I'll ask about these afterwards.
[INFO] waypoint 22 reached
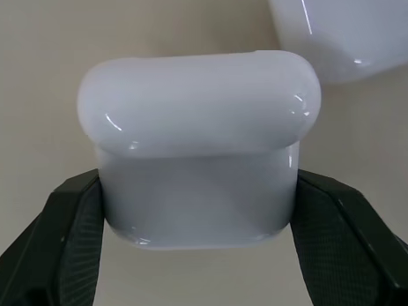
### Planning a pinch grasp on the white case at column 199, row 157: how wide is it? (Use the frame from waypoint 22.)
4.7 cm

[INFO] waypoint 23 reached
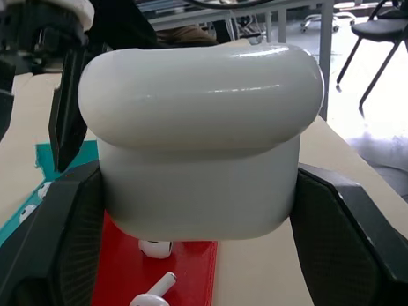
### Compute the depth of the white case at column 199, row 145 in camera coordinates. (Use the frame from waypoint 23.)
7.5 cm

